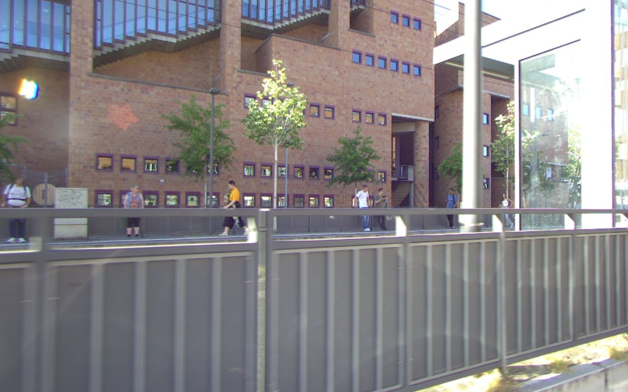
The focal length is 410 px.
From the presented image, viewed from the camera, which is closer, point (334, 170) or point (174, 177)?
point (174, 177)

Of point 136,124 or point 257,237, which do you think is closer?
point 257,237

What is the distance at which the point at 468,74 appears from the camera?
238 cm

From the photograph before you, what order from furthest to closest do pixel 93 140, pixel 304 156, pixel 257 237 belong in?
pixel 304 156 > pixel 93 140 > pixel 257 237

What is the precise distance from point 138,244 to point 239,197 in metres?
3.20

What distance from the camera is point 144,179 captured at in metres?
24.7

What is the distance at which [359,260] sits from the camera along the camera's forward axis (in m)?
9.12

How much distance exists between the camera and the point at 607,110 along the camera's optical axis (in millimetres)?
2977

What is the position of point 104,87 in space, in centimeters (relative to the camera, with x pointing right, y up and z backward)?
(-1182, 591, -2379)

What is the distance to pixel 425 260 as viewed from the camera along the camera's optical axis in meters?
8.85

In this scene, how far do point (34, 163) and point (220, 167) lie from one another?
10744 millimetres

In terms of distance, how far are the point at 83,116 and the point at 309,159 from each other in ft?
45.8

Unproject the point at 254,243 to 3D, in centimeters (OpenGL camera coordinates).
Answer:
(-168, -130, -1173)

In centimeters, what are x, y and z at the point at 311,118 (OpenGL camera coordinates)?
(-17, 538, -2951)

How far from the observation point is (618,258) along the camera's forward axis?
2870 millimetres

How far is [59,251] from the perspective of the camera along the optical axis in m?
9.67

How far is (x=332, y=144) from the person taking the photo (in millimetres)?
26750

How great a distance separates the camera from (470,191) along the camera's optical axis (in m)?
2.39

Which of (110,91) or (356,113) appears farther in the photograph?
(356,113)

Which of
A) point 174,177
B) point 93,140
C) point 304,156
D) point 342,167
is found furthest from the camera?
point 304,156

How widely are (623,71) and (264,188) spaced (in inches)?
1003

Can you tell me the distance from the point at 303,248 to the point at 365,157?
17.7m

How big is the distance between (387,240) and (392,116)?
2319 centimetres
